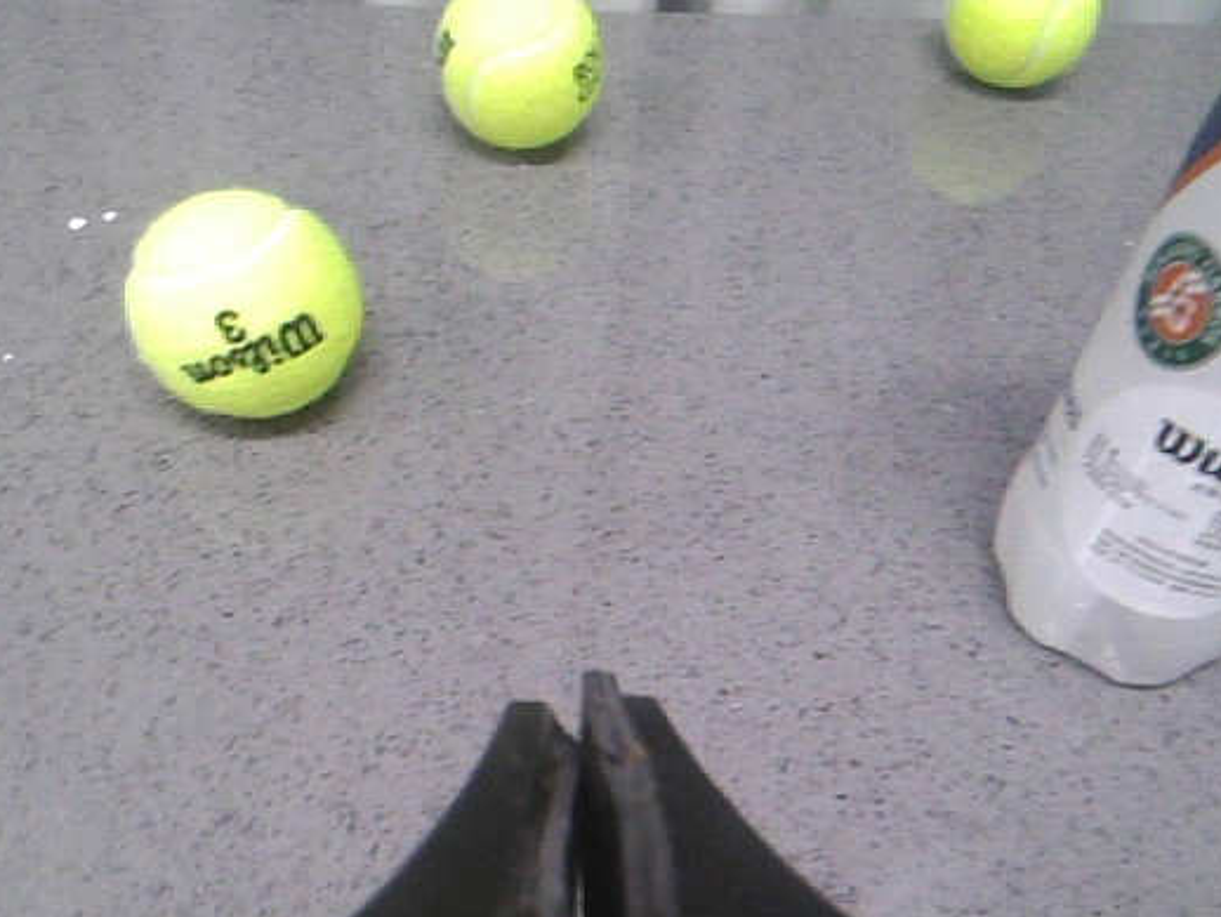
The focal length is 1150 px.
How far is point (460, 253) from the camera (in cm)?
44.8
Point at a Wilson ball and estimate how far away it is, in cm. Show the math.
Location: (246, 293)
Endpoints: (126, 304), (361, 304)
Span in the image = 361 - 126 = 235 px
Actual span ~ 6.8 cm
Depth = focal length * actual span / span in the image = 1150 * 6.8 / 235 = 33.3 cm
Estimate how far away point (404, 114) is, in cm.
51.4
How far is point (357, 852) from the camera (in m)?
0.28
